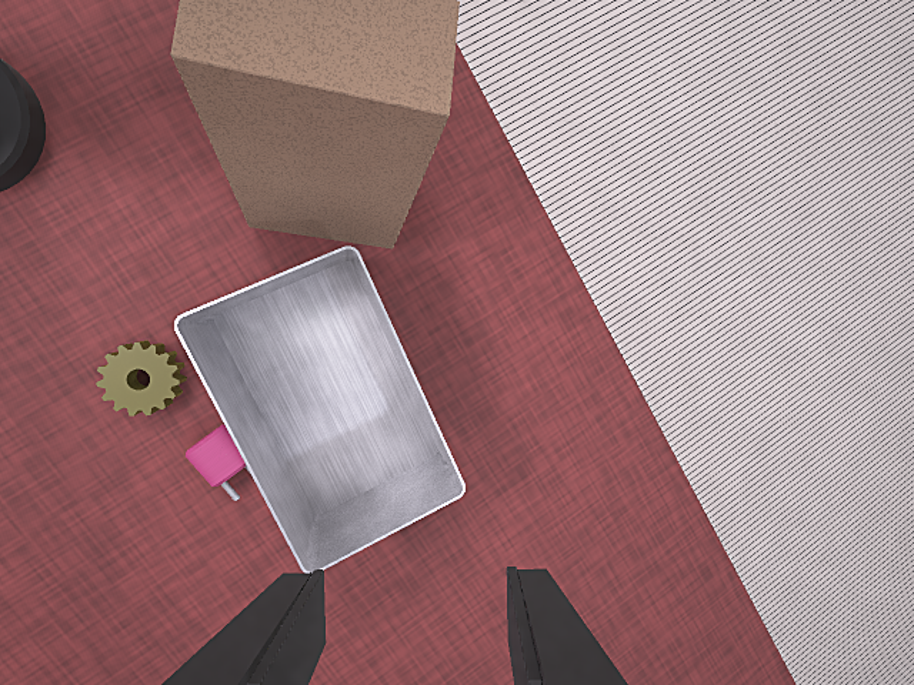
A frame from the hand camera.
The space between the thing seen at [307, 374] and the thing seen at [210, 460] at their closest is 14 mm.
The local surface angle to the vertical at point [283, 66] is 80°.
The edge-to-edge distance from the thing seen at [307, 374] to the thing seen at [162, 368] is 28 mm.
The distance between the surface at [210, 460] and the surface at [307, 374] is 82 mm.
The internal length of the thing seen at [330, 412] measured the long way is 158 mm.
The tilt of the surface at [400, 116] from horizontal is 79°.
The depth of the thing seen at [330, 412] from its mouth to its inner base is 82 mm.
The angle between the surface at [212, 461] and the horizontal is 2°.
